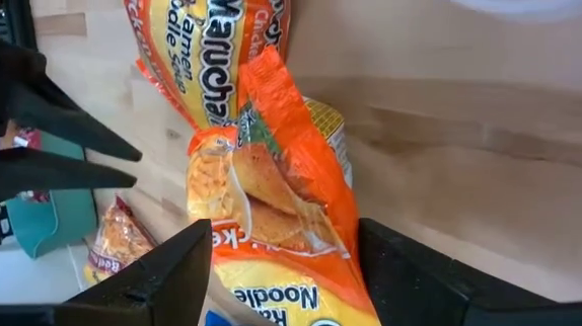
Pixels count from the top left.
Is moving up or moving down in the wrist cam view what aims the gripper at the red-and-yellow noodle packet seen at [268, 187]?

Up

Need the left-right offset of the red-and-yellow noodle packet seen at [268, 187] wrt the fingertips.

Left: 0.3 inches

